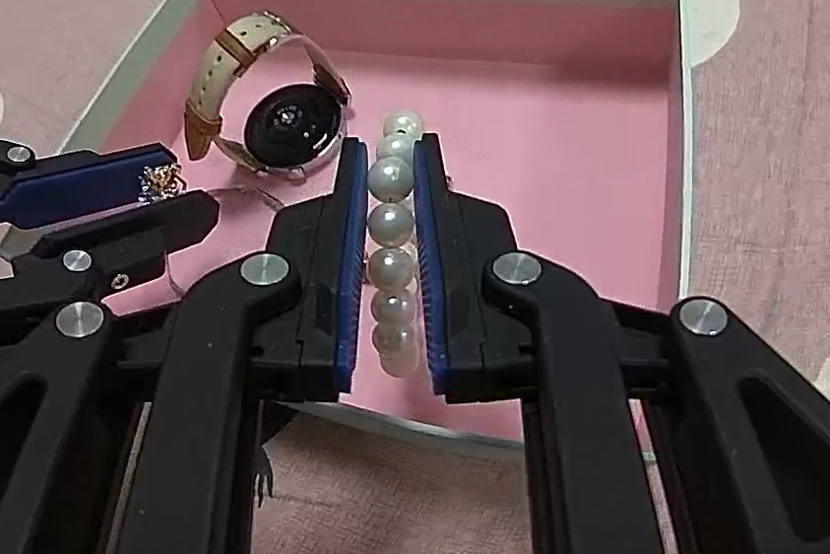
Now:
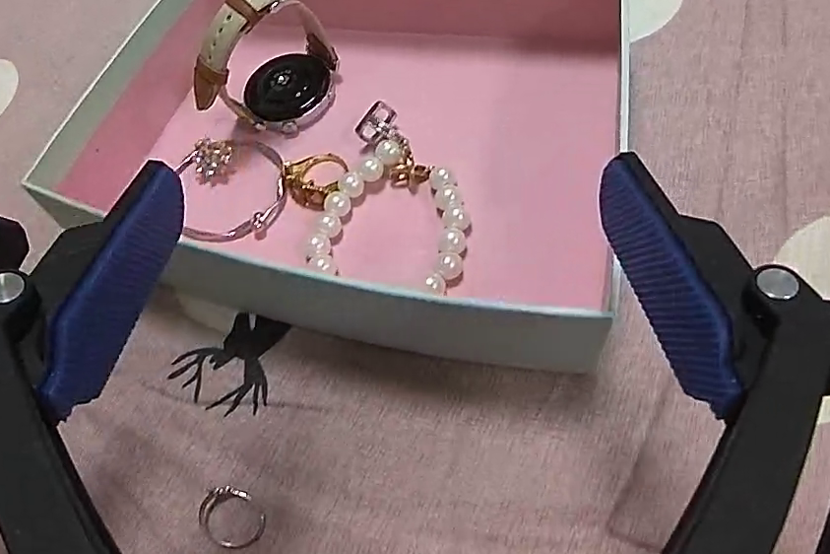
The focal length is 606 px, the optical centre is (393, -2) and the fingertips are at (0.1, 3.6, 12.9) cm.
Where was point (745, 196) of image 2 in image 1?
[807, 264]
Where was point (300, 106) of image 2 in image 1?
[309, 148]
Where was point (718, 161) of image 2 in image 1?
[778, 220]
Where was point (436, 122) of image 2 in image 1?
[463, 167]
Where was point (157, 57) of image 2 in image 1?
[149, 82]
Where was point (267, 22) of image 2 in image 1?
[265, 58]
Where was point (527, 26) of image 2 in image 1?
[564, 50]
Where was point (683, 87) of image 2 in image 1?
[742, 127]
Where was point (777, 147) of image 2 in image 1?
out of view
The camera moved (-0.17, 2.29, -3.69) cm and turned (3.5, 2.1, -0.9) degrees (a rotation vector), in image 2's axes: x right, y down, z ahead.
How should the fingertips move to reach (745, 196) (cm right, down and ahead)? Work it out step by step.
Same point in image 1: (807, 264)
Lens distortion: too large to triangulate
Depth ≈ 17.5 cm
Right of the camera ≈ 12.2 cm
Down from the camera ≈ 6.8 cm
From the fingertips = (right, down, depth) − fingertips = (12.2, 6.8, 17.5) − (0.1, 3.6, 12.9) = (12.1, 3.2, 4.6) cm
Between the fingers? no
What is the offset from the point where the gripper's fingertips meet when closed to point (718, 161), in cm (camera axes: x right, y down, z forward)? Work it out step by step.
Same point in image 1: (778, 220)
Lens distortion: too large to triangulate
Depth ≈ 19.1 cm
Right of the camera ≈ 11.8 cm
Down from the camera ≈ 5.9 cm
From the fingertips = (right, down, depth) − fingertips = (11.8, 5.9, 19.1) − (0.1, 3.6, 12.9) = (11.7, 2.3, 6.2) cm
Between the fingers? no
